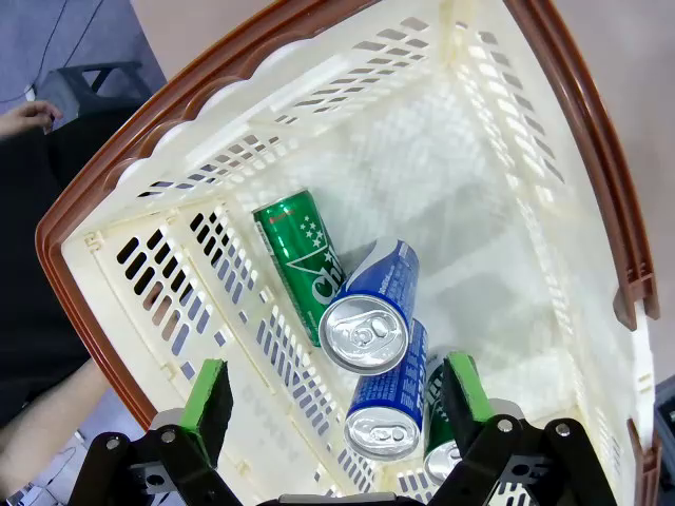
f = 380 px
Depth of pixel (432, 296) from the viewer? 0.335 meters
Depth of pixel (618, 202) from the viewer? 0.097 meters
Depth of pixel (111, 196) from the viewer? 0.153 meters
